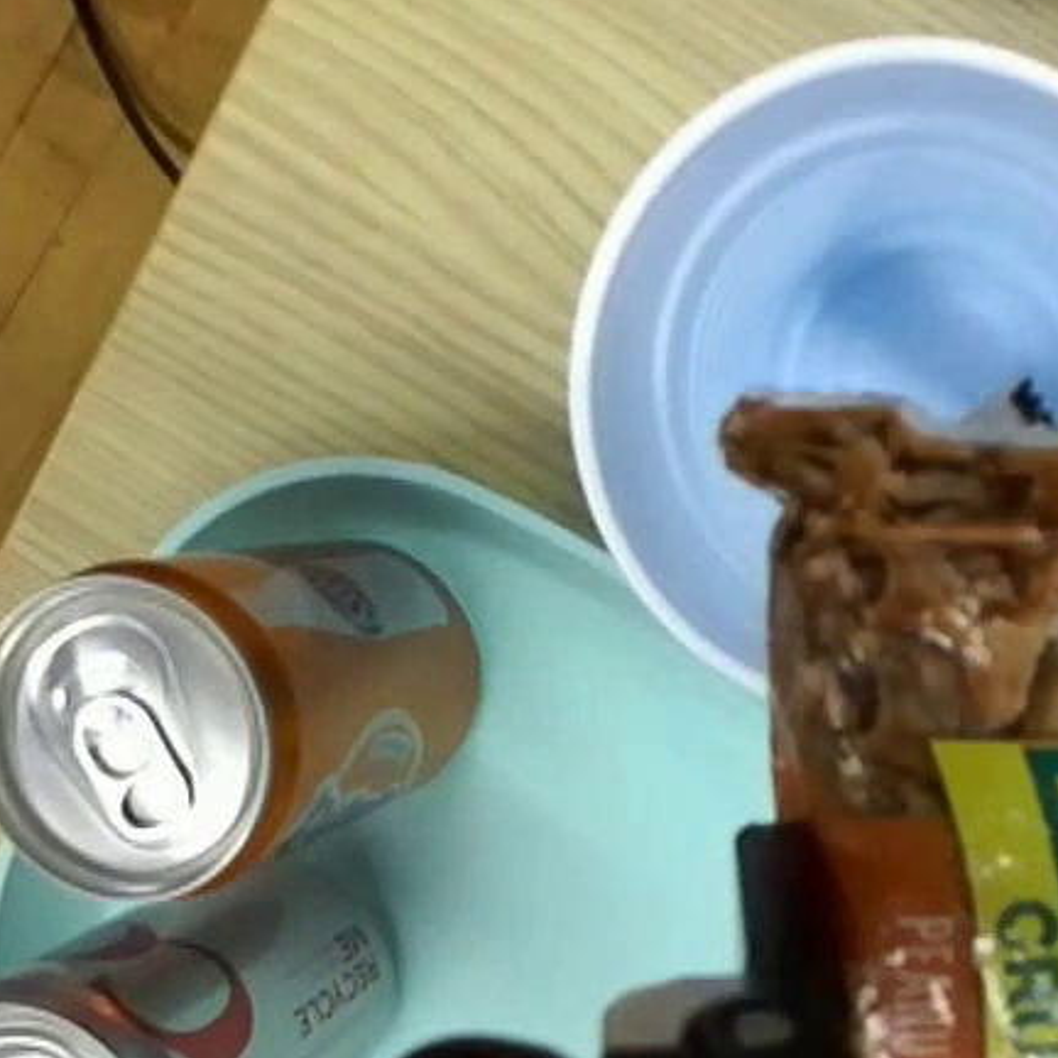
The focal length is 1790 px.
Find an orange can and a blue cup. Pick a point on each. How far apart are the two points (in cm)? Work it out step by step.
Orange can: pixel (226, 694), depth ~ 28.5 cm
Blue cup: pixel (912, 228), depth ~ 28.3 cm
Gap in the image plane ~ 13.1 cm
Depth gap = 28.5 - 28.3 = 0.2 cm
Straight-line distance = sqrt(gap in the image plane**2 + depth gap**2) = sqrt(13.1**2 + 0.2**2) = 13.1 cm
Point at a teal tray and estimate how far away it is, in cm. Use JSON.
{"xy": [540, 865], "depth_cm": 39.7}
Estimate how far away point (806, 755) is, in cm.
15.9
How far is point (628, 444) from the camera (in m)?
0.265
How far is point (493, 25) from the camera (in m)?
0.365
